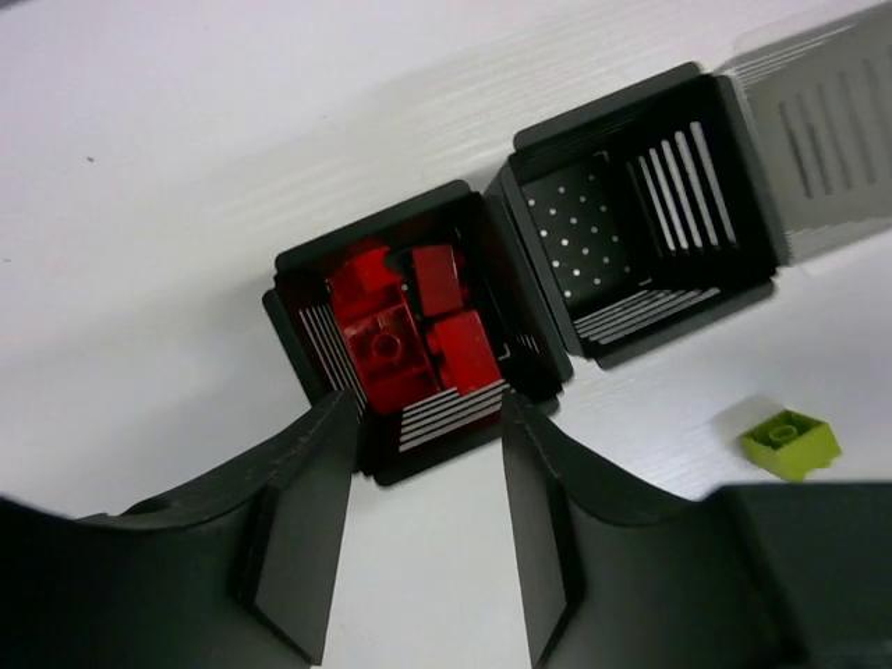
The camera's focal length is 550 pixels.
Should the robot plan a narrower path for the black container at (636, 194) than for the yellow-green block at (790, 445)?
No
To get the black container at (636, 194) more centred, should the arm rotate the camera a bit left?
No
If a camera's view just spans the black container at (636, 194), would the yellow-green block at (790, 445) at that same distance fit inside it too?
Yes
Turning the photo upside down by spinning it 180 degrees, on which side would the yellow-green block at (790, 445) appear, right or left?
Left
